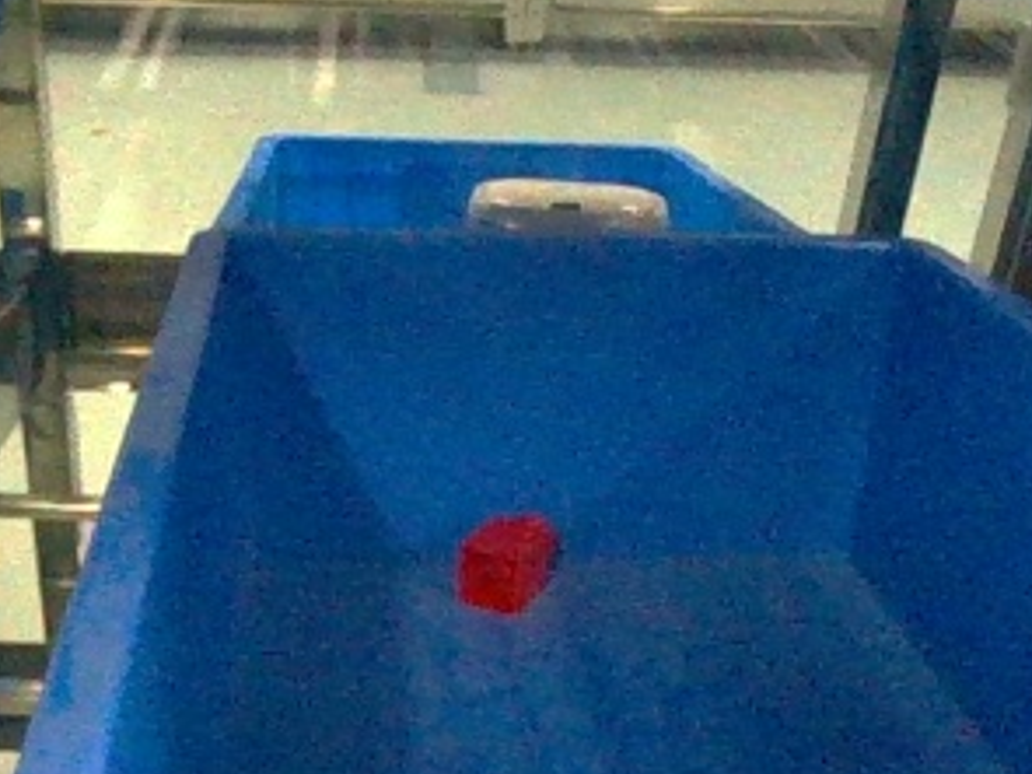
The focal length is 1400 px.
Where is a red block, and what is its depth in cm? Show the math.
Pixel: (509, 558)
Edge pixels: (507, 516), (507, 614)
Span in pixels = 614 - 516 = 98 px
Actual span ~ 5.0 cm
Distance = focal length * actual span / span in pixels = 1400 * 5.0 / 98 = 71.4 cm
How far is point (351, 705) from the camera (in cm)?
59.5
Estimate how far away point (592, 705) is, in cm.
59.9
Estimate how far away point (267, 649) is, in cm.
63.1
